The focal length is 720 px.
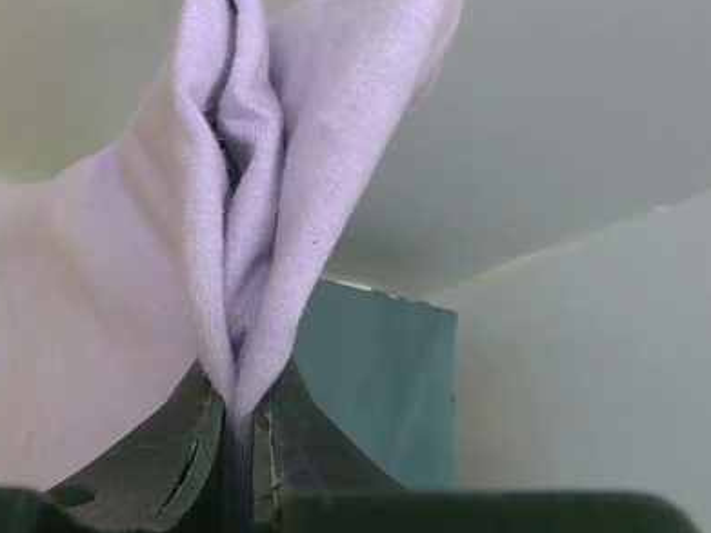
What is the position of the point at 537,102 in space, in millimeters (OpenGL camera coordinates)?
(73, 67, -303)

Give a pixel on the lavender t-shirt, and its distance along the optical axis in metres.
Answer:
(235, 239), 0.120 metres

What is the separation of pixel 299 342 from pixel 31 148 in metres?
0.179

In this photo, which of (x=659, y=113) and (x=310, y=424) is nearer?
(x=310, y=424)

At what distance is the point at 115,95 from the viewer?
1.025 feet

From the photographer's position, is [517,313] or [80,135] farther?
[517,313]

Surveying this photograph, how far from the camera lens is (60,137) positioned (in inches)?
13.80

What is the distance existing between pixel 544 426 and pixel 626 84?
0.201 meters

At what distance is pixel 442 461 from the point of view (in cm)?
40.0

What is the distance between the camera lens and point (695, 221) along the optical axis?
1.195 ft

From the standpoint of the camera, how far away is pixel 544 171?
357mm

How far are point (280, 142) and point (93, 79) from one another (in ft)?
0.686

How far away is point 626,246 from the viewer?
39.3cm

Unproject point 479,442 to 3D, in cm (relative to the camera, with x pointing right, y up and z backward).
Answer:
(7.4, -10.8, -45.1)

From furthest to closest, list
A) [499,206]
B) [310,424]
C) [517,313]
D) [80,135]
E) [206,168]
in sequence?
[517,313] → [499,206] → [80,135] → [206,168] → [310,424]

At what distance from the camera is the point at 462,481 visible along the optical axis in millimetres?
455

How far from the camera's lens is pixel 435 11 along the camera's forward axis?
0.125 metres

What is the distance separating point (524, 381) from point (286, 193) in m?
0.337

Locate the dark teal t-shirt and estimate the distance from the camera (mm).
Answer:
(388, 375), 413 mm
